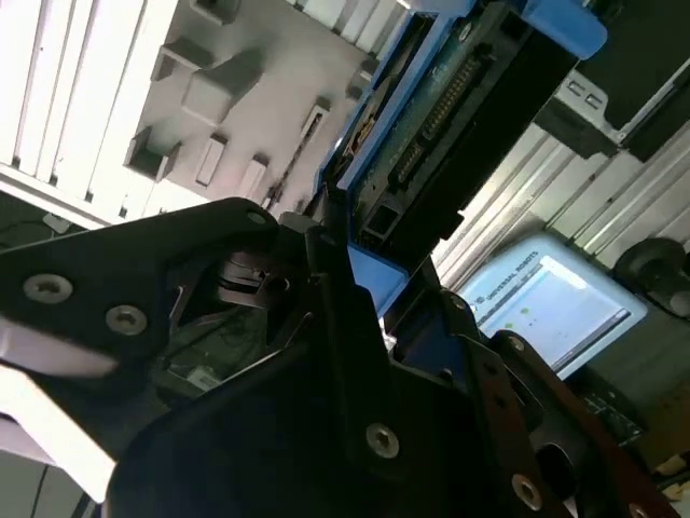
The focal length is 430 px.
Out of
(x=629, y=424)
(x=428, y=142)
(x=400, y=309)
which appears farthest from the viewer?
(x=629, y=424)

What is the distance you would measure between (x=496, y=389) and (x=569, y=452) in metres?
0.026

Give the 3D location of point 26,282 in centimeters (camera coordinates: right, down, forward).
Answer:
(-4.8, 0.4, 6.4)

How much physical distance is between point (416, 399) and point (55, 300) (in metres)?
0.064

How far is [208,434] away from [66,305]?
0.095 feet

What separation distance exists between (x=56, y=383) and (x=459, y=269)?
515 millimetres

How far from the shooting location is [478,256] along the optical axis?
531 millimetres

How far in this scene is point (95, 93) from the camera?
0.428m

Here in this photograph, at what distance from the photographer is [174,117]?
432mm

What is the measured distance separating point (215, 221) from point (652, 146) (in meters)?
0.299

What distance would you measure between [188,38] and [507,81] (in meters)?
0.381

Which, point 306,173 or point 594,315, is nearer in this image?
point 306,173

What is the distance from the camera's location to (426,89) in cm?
12.1

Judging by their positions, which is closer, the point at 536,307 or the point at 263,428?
the point at 263,428

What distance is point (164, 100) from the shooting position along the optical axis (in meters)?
0.425

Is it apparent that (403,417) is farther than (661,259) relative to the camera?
No

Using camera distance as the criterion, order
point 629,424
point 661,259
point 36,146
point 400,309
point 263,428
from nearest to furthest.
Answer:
point 263,428 → point 400,309 → point 36,146 → point 661,259 → point 629,424

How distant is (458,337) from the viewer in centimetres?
10.5

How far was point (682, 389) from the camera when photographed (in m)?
1.779

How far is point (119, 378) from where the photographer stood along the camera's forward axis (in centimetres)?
6.3

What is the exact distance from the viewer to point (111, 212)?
0.499 metres

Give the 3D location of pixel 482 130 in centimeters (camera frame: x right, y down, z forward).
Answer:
(3.5, -3.2, 10.7)

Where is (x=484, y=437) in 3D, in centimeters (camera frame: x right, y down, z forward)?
(2.5, 3.2, 7.6)
